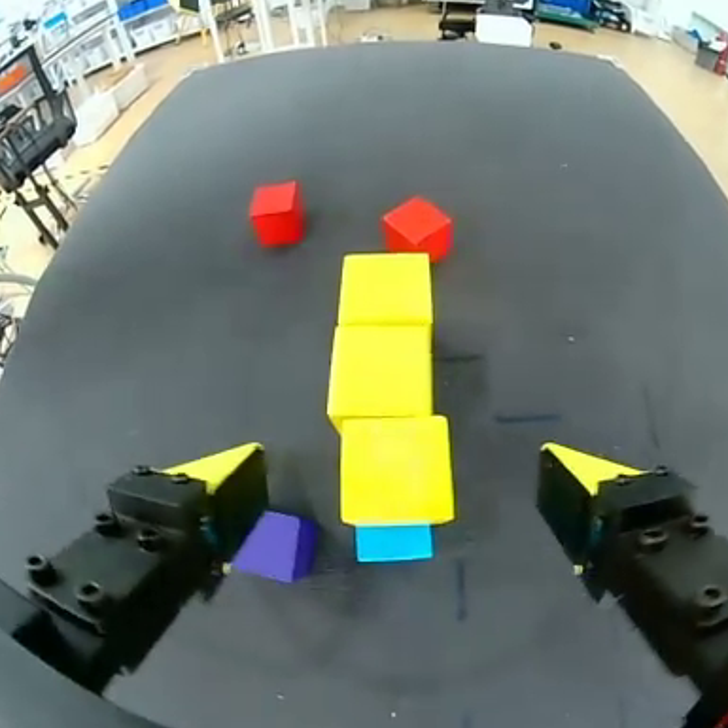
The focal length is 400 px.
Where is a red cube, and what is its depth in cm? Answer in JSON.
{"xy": [415, 227], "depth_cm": 23.4}
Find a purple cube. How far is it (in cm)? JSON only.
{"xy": [277, 551], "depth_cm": 13.6}
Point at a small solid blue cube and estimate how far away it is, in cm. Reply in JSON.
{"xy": [377, 541], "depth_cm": 14.1}
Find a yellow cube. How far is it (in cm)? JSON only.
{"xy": [394, 456], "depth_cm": 10.5}
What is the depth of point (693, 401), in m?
0.199
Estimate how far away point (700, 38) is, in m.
2.843
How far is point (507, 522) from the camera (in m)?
0.170
